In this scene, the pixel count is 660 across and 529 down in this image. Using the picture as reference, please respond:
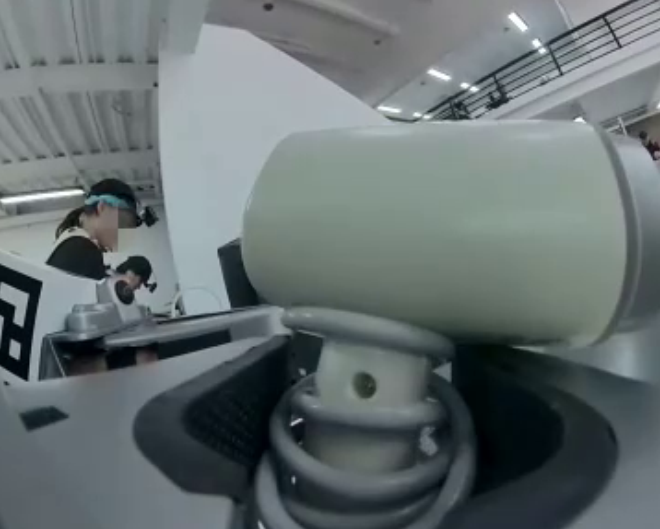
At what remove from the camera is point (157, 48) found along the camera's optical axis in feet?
4.89

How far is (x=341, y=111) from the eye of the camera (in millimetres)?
2862

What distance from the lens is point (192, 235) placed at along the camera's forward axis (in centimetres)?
146.7

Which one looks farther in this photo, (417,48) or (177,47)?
(417,48)

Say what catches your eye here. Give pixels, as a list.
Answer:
- barrel (452, 236)
- grey cord (354, 476)

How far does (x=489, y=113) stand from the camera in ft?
13.77

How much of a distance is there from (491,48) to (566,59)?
2.34m

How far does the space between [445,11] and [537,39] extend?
2618 millimetres

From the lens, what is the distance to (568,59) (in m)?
2.96

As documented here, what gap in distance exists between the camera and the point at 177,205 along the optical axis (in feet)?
4.69

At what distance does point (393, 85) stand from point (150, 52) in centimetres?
607.1

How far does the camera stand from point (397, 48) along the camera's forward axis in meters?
5.17

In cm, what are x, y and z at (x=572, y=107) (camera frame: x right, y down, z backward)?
(443.0, -270.6, -337.8)

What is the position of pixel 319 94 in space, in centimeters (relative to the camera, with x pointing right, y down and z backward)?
(-16.1, -183.7, -269.5)

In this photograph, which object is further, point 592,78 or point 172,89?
point 592,78

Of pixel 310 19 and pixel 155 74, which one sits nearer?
pixel 155 74

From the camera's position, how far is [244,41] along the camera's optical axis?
2.33 m

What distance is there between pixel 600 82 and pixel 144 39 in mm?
5733
